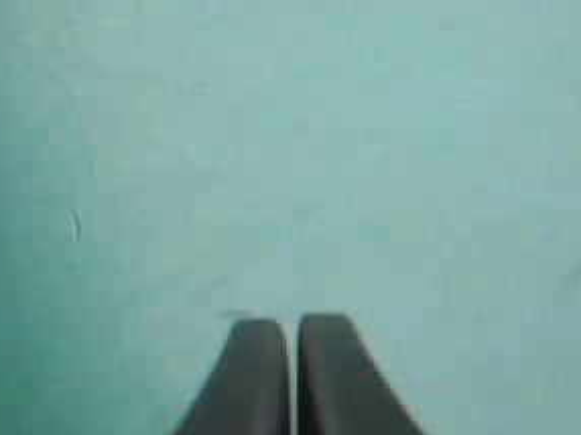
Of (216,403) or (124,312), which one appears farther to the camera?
(124,312)

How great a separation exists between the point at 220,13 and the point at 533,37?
0.325 feet

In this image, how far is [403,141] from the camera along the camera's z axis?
0.302 meters

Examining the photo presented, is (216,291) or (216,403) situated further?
(216,291)

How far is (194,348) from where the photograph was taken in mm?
280

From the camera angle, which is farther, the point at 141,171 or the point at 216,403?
the point at 141,171

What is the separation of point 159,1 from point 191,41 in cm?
1.8

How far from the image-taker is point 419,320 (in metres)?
0.286

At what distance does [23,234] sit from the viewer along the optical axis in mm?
286

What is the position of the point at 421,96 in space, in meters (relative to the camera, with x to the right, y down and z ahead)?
(0.040, -0.037, 0.306)

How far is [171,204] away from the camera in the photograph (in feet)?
0.955

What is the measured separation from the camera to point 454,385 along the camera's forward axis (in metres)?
0.282

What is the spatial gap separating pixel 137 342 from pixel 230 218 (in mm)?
43

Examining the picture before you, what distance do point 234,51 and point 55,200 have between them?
70mm

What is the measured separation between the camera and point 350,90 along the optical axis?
1.001 feet

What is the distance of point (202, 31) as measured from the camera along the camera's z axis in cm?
30.8

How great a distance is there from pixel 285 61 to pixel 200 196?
0.166 feet

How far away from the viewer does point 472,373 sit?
28.3 centimetres

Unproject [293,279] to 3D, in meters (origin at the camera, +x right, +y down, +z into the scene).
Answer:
(0.001, 0.017, 0.287)

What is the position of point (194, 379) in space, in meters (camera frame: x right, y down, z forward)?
(-0.026, 0.044, 0.278)

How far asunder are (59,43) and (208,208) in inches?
2.74
